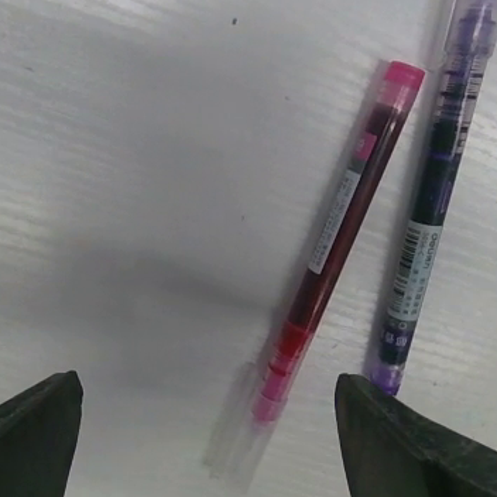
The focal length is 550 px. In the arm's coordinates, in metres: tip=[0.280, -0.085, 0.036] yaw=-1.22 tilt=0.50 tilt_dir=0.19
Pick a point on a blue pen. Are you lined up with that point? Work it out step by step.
Blue pen: pixel (480, 4)
Where the gripper would land: (202, 345)
Offset right in the image ≈ 0.071 m
Offset up in the image ≈ 0.093 m
Image right, in the arm's axes = (cos(yaw), sin(yaw)) = (cos(-1.22), sin(-1.22)) = (0.344, -0.939)
Image up, in the arm's axes = (-sin(yaw), cos(yaw)) = (0.939, 0.344)
Move = offset right · image right + offset up · image up = 0.071 · (0.344, -0.939) + 0.093 · (0.939, 0.344) = (0.112, -0.035) m
Goal = tip + move = (0.280, -0.085) + (0.112, -0.035) = (0.392, -0.120) m
Length of the move = √(0.112² + (-0.035)²) = 0.117 m
Lined up (within 0.02 m)? 0.117 ≥ 0.02, so no
